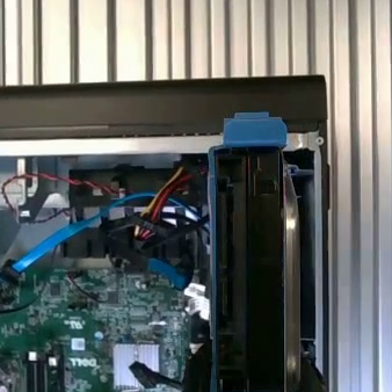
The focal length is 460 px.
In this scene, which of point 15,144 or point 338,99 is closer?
point 15,144

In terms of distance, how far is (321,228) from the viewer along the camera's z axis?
28.0cm

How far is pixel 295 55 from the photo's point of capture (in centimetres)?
45.2

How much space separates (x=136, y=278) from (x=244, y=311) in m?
0.342

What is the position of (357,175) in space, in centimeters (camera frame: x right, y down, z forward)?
(16.0, -2.0, 44.5)

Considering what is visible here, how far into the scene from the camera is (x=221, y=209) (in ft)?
0.399

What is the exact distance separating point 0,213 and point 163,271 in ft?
0.635

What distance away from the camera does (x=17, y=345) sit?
46.3 centimetres

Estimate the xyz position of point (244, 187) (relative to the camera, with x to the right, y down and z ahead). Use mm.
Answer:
(13, -2, 121)

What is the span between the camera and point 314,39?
0.450 meters

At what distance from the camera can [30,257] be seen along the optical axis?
1.117 feet

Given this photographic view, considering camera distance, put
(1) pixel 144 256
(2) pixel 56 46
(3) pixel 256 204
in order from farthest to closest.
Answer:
(2) pixel 56 46 → (1) pixel 144 256 → (3) pixel 256 204

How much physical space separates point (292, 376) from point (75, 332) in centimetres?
38.1

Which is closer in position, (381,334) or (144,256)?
(144,256)

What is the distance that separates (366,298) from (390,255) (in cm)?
4.9

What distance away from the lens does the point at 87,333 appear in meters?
0.455

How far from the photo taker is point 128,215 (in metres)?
0.367
